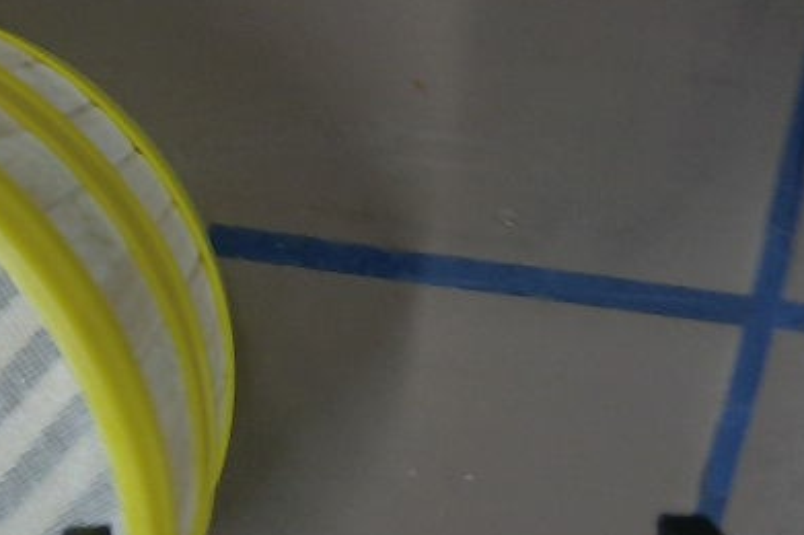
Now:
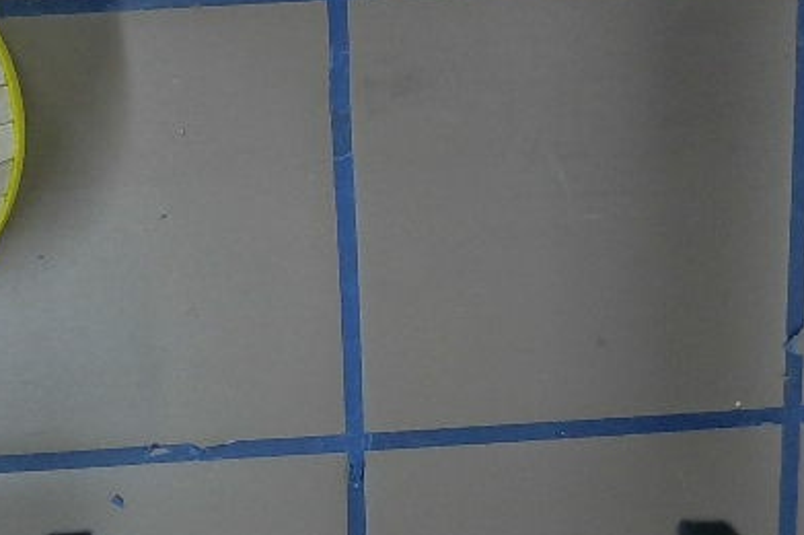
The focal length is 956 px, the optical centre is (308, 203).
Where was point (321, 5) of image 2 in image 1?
[733, 331]
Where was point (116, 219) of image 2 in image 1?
out of view
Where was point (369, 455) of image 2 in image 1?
out of view
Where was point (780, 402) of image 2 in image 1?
out of view
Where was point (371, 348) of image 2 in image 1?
out of view
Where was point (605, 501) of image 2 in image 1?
out of view
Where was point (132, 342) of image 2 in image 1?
out of view
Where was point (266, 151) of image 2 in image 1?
[589, 524]
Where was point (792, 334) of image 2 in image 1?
out of view
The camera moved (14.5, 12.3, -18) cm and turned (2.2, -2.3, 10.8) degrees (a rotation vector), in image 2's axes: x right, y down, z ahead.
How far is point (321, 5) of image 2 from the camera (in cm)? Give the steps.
Same point in image 1: (733, 331)
Lens distortion: small
Without the rotation = (733, 331) rotated by (-2.2, 2.3, -10.8) degrees = (802, 283)
Disparity in x = 802 - 321 = 481 px
Pixels from centre = 802 - 308 = 494 px
Depth = (focal length × move right - pixels from centre × move ahead) / disparity = (956 × 14.5 - 494 × (-18)) / 481 = (13862 - (-8892)) / 481 = 22754 / 481 = 47.3 cm
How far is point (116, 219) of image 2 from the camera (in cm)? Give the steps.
Same point in image 1: out of view, so can't triangulate
Depth ≈ 48.9 cm
